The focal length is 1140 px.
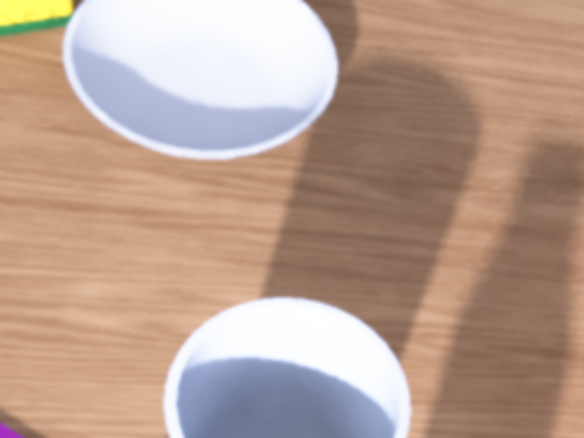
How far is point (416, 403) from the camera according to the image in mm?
461

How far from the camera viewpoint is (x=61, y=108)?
21.17 inches

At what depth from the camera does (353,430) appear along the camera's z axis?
397mm

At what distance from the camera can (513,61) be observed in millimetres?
587

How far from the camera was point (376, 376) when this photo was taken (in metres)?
0.372

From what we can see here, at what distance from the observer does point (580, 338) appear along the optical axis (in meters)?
0.487

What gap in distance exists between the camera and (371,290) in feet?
1.617

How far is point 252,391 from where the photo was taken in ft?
1.325
